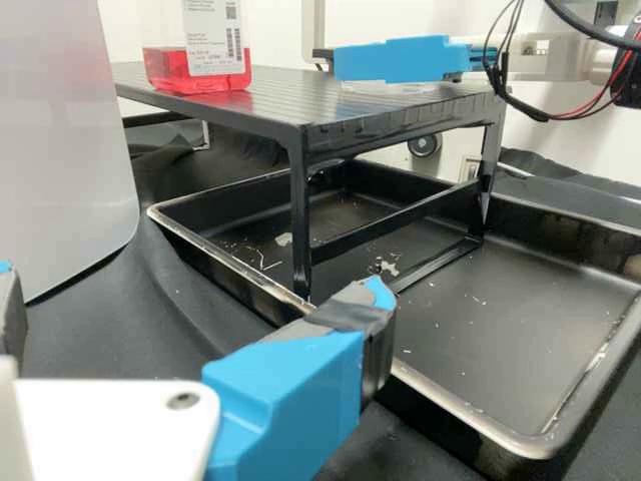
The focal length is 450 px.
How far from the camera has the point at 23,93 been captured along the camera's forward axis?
0.318 meters

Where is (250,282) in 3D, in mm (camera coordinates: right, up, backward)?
(-48, -29, -319)

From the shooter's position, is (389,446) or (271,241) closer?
(389,446)

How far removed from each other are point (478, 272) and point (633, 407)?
0.516ft

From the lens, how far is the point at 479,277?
0.390 metres

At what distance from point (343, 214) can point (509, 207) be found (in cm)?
17.5

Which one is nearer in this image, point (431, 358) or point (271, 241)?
point (431, 358)

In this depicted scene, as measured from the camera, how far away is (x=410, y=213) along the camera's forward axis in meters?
0.352

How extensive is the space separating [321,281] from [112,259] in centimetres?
19.9

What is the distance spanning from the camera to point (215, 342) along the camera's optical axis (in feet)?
1.004

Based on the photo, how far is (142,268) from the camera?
0.392 m

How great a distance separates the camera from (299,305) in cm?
28.7

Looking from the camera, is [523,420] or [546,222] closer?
[523,420]

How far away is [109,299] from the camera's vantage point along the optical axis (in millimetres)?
365

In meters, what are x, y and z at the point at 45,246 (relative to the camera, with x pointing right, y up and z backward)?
(-0.216, -0.003, -0.359)

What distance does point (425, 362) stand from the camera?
0.296m

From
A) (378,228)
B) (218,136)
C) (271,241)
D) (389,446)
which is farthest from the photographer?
(218,136)

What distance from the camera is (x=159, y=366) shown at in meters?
0.295

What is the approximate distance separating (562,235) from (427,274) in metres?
0.129

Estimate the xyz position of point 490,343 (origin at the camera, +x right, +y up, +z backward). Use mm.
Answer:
(119, -70, -313)

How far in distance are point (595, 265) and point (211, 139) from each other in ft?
2.159

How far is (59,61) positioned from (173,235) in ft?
0.507

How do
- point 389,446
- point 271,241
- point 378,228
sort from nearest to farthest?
point 389,446 < point 378,228 < point 271,241
